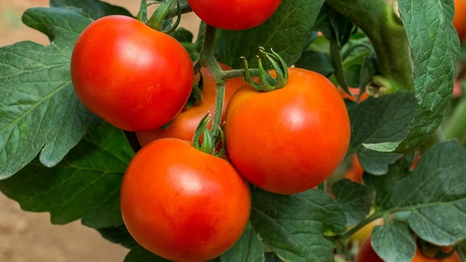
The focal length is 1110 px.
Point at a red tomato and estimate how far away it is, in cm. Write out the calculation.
Pixel: (289, 133)
Opposite edges: (231, 157), (344, 108)
Apparent size = √((344 − 231)² + (157 − 108)²) = 123 px
Real size ≈ 7.0 cm
Depth = focal length × real size ÷ apparent size = 1110 × 7.0 ÷ 123 = 63.2 cm
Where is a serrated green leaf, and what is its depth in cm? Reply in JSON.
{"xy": [418, 5], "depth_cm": 60.0}
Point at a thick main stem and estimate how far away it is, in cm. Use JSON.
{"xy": [358, 2], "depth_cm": 74.4}
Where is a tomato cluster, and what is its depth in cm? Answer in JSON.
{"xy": [177, 136], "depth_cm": 66.5}
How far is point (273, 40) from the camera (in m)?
0.701
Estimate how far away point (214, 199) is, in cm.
62.6
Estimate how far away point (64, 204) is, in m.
0.757
